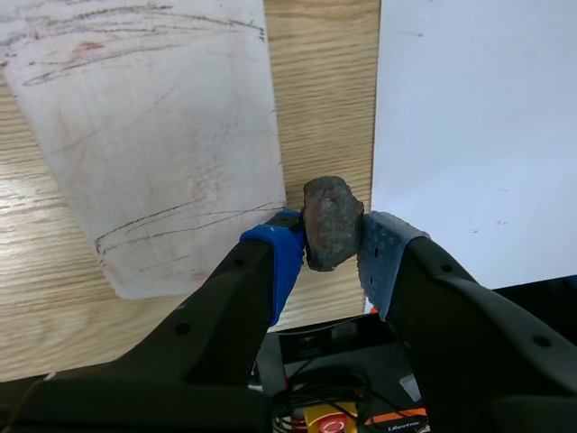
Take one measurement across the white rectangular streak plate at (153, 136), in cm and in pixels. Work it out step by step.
True size: about 6.3 cm
Edge pixels: (43, 152), (276, 126)
Apparent size = sqrt((276 - 43)^2 + (152 - 126)^2) = 234 px
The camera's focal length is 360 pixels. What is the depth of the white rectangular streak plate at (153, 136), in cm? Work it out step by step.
Depth = focal length * true size / apparent size = 360 * 6.3 / 234 = 9.7 cm
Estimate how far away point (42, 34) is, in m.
0.079
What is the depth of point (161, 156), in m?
0.099
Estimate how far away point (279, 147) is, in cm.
11.5
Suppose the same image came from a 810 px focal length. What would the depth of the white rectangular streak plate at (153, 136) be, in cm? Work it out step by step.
Depth = focal length * true size / apparent size = 810 * 6.3 / 234 = 21.8 cm
